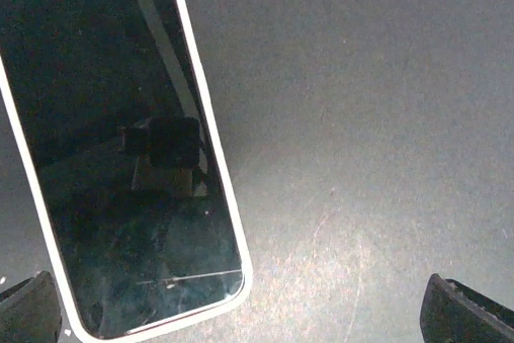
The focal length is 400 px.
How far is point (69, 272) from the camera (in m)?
0.155
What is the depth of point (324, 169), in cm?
18.5
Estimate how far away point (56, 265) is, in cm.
15.4
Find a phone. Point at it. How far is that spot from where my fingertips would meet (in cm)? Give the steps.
Where the fingertips would meet: pixel (240, 299), depth ≈ 9.6 cm
Phone: pixel (89, 35), depth ≈ 15.3 cm
Forward = object depth − fingertip depth = 15.3 − 9.6 = 5.7 cm
Right of the fingertips ≈ -5.8 cm
Down from the fingertips ≈ -8.2 cm
Straight-line distance = √(forward² + right² + down²) = √(5.7² + (-5.8)² + (-8.2)²) = 11.5 cm
